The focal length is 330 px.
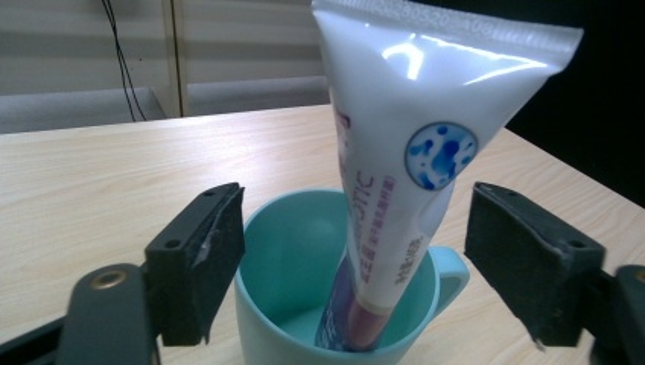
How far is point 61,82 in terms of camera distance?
110.9 cm

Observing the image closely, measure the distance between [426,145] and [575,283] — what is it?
44 millimetres

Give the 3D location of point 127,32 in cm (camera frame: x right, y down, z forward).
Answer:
(-67.2, -51.6, 112.5)

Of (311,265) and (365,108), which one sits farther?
(311,265)

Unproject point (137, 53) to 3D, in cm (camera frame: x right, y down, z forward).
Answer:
(-66.7, -46.5, 118.1)

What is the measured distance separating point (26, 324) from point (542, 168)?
558 mm

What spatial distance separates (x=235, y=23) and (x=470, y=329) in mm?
1381

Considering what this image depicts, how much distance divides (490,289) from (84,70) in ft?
4.49

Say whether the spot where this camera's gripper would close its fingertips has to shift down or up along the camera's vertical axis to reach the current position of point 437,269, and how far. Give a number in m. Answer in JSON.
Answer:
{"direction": "down", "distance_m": 0.030}

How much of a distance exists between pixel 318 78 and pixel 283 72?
17.51 inches

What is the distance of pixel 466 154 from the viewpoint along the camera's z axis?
5.7 centimetres

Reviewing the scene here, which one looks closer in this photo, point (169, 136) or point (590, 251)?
point (590, 251)

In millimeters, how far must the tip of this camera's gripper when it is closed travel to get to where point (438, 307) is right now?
108

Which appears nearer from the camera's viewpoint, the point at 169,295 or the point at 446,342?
the point at 169,295

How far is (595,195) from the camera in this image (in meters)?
0.43

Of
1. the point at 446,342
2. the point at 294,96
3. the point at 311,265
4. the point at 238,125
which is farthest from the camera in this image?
the point at 294,96

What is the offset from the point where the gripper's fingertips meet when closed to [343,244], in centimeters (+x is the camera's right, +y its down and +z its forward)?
(0.2, 2.8, 7.8)

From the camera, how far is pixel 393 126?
0.05 meters

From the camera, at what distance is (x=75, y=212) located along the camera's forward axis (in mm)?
258

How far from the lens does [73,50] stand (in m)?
1.07

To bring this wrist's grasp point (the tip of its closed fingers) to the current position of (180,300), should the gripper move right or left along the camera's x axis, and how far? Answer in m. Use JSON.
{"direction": "left", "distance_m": 0.039}

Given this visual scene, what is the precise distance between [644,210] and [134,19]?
54.79 inches

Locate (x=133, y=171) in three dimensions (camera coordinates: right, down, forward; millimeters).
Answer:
(-177, -11, 307)

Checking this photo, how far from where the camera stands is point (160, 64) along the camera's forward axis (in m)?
1.25

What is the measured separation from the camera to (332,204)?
178mm

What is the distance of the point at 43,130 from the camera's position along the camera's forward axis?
1.30m

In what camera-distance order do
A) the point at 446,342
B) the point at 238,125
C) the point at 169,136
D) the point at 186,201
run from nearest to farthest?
the point at 446,342 → the point at 186,201 → the point at 169,136 → the point at 238,125
